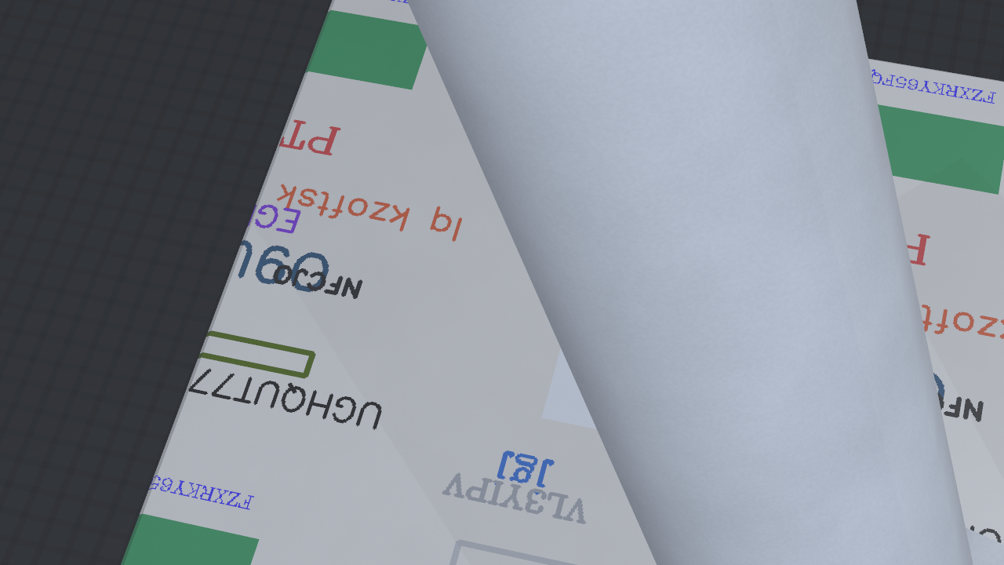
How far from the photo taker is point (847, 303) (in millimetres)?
367

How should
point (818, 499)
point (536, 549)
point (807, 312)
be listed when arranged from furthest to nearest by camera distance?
1. point (536, 549)
2. point (818, 499)
3. point (807, 312)

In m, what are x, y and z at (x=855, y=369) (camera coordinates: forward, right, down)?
(0.381, 0.066, 0.016)

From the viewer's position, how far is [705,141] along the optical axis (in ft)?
1.054

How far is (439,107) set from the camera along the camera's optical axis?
932 millimetres

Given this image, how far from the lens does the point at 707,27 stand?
30.5 centimetres

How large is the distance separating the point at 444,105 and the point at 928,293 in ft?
0.771

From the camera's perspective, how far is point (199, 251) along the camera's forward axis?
1.906 metres

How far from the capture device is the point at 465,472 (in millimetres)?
835

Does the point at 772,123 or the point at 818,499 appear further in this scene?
the point at 818,499

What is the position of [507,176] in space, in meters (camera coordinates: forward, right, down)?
(0.343, 0.001, -0.018)

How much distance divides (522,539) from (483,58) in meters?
0.524

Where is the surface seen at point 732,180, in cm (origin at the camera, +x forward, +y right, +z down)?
(32.9, 3.7, -1.7)

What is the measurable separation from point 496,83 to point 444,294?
1.851 ft

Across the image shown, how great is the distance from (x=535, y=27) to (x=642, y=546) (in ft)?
1.752

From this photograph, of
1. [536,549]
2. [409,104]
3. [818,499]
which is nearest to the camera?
[818,499]

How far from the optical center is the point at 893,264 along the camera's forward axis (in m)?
0.379

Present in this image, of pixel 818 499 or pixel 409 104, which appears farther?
pixel 409 104

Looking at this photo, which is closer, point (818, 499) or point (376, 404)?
point (818, 499)

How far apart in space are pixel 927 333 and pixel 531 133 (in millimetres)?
564

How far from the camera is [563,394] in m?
0.851

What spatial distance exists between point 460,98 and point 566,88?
1.08 inches

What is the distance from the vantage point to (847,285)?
36.4 centimetres
